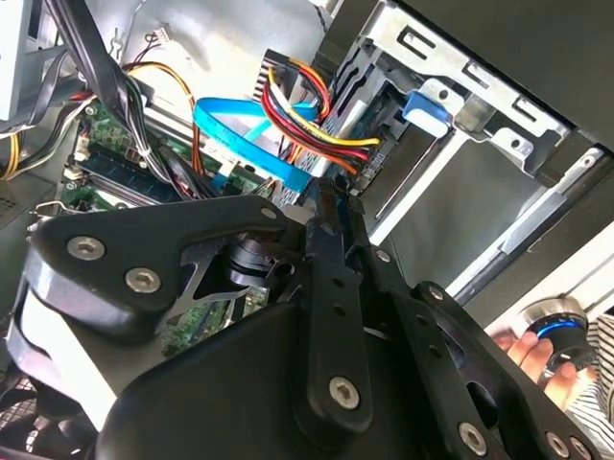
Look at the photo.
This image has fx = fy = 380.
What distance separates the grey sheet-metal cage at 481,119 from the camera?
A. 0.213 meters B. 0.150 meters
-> B. 0.150 meters
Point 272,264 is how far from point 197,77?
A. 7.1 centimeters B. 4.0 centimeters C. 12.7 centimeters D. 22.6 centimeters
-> D. 22.6 centimeters
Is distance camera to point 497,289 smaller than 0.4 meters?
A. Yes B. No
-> A. Yes
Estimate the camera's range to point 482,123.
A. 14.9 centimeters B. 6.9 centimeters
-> A. 14.9 centimeters
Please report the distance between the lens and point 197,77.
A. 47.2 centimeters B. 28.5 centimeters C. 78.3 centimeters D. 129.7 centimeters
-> B. 28.5 centimeters
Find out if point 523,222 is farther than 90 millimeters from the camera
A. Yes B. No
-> A. Yes
